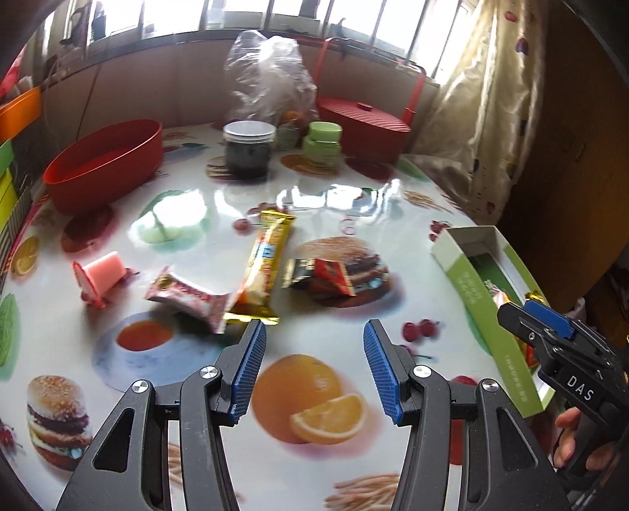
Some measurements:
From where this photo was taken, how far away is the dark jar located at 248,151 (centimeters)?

28.4 centimeters.

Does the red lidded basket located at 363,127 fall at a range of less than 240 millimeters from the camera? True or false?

False.

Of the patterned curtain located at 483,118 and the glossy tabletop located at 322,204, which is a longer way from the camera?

The patterned curtain.

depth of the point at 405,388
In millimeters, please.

70 millimeters.

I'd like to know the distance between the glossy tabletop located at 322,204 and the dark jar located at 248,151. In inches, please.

4.8 inches.

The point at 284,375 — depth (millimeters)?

155 millimeters.

